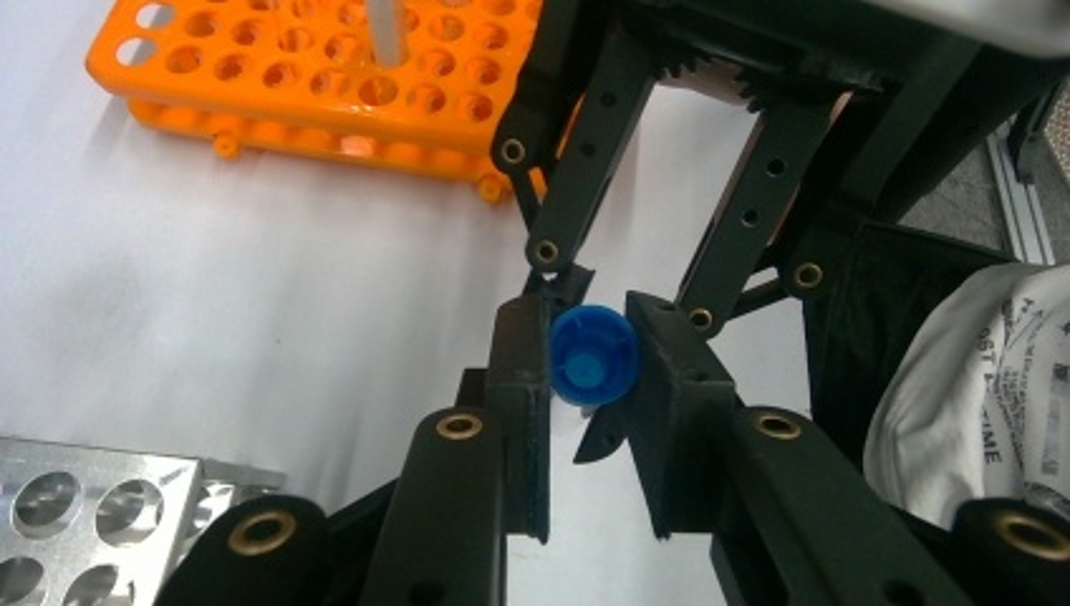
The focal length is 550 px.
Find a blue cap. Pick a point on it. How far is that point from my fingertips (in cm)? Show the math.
Where the fingertips would meet: at (582, 339), depth ≈ 11.4 cm
Blue cap: at (594, 357), depth ≈ 9.9 cm
Ahead = object depth − fingertip depth = 9.9 − 11.4 = -1.5 cm
Right of the fingertips ≈ 0.1 cm
Down from the fingertips ≈ 0.2 cm
Distance = √(ahead² + right² + down²) = √((-1.5)² + 0.1² + 0.2²) = 1.5 cm
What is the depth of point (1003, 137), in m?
1.198
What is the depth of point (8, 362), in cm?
24.4
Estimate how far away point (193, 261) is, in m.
0.266
